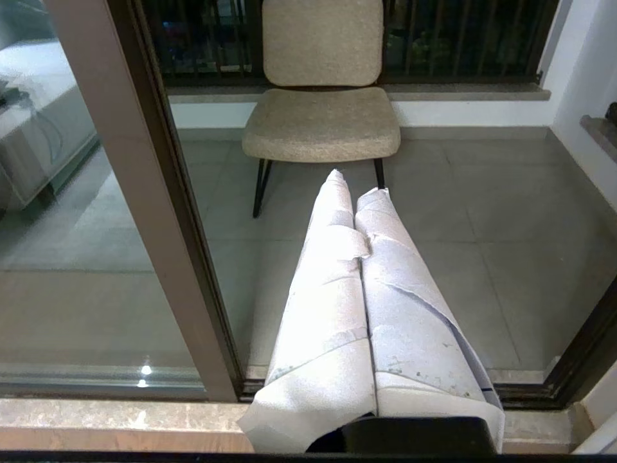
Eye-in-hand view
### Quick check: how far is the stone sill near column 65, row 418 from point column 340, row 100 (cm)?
156.7 cm

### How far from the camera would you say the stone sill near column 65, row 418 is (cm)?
118.9 cm

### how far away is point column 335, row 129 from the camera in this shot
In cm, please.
166.3 cm

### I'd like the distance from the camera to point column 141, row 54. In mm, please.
585 mm

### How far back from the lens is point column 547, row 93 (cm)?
207.3 cm

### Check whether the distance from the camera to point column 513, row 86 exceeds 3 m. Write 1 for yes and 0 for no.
0

